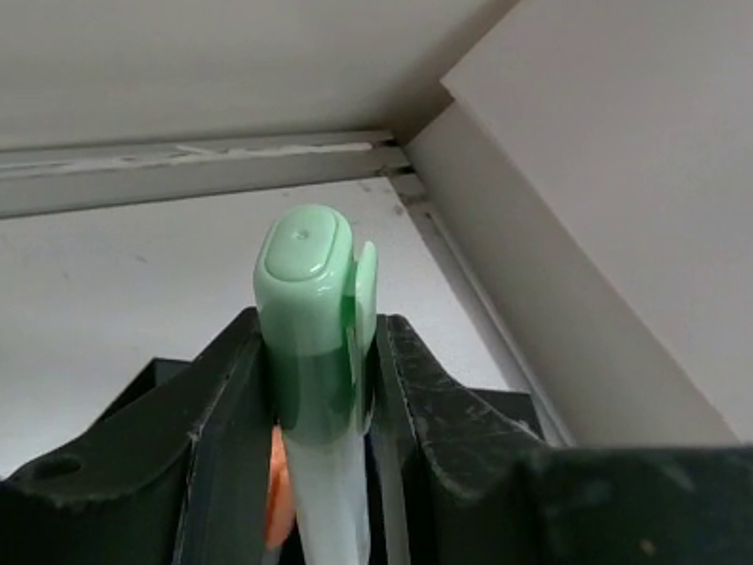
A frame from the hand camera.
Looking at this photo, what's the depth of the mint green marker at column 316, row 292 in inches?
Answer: 4.6 in
